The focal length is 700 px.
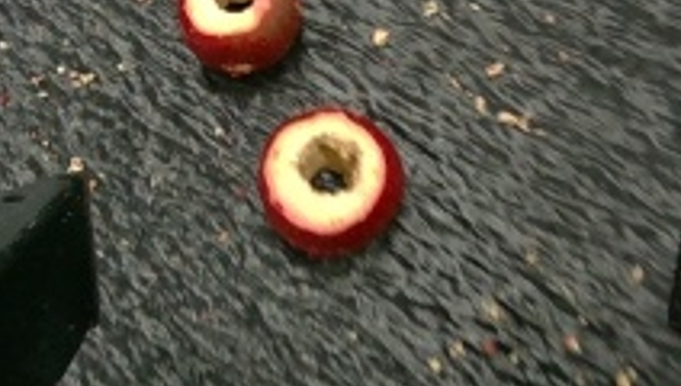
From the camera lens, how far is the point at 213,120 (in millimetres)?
168

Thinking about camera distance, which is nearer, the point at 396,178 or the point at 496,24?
the point at 396,178

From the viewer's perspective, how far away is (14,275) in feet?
0.241

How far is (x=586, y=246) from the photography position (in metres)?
0.150

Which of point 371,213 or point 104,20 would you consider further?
point 104,20

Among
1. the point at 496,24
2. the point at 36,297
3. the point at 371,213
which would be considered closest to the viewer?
the point at 36,297

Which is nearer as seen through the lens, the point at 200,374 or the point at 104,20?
the point at 200,374

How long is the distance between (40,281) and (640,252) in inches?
4.60

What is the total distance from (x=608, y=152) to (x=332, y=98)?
0.208 ft

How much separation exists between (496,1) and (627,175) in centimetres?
5.0

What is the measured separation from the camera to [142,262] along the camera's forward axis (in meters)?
0.160

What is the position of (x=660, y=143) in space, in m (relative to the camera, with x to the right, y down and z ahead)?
(0.068, -0.011, 0.150)

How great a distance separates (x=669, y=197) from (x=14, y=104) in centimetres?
15.2

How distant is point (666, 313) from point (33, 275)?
11.9cm

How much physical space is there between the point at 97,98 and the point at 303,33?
0.053 metres

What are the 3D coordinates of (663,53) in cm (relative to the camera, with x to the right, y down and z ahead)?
(7.1, -3.1, 15.3)

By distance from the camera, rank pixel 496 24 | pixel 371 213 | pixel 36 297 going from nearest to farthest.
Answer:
pixel 36 297 → pixel 371 213 → pixel 496 24

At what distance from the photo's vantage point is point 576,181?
0.154 metres

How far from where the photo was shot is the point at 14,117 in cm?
16.8

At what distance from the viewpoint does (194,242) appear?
0.161 m

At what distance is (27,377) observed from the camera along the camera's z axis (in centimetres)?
7.7

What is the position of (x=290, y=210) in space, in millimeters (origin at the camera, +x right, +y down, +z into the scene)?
(-10, 3, 142)

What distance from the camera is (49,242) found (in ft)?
0.267
